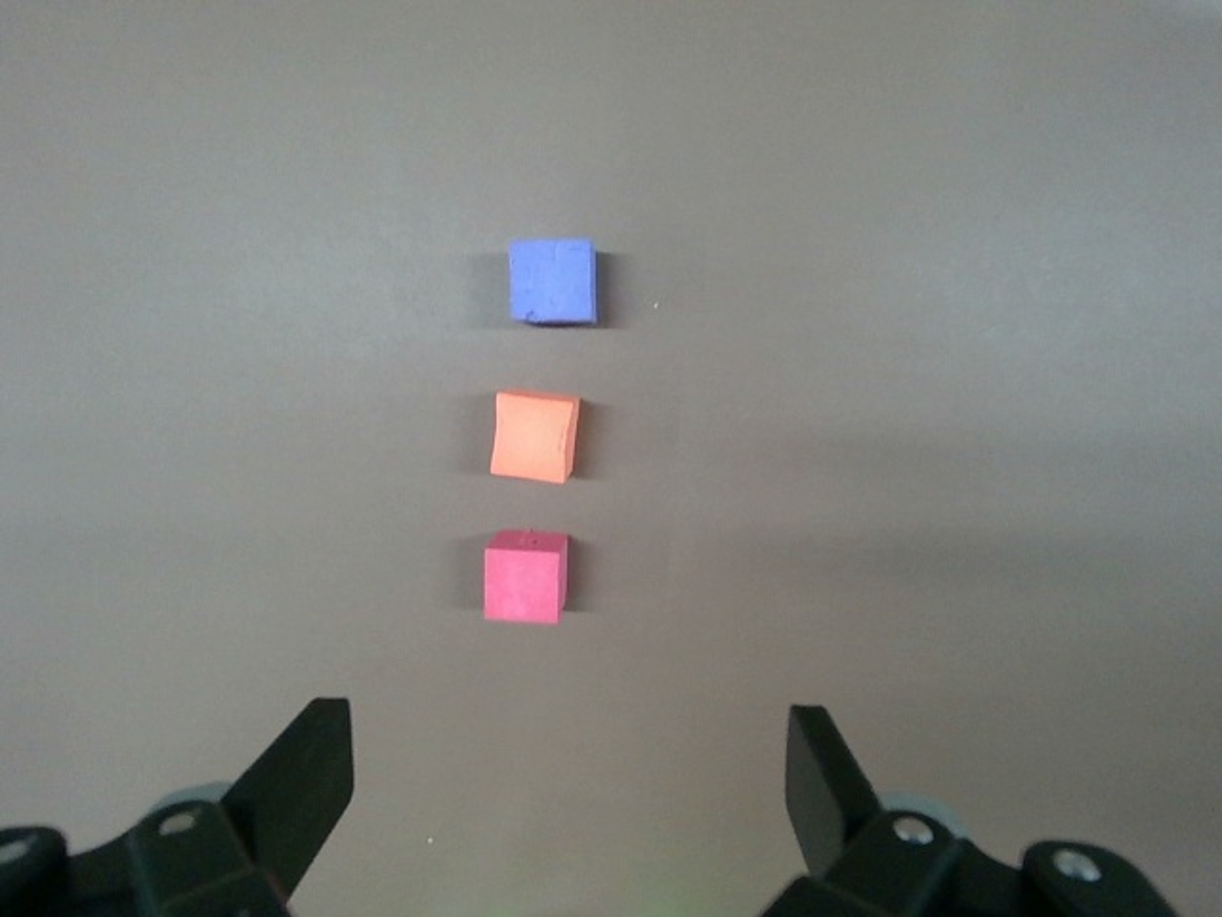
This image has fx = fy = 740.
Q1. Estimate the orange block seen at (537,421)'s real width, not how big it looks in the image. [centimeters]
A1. 6.1 centimeters

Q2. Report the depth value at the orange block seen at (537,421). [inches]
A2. 22.5 inches

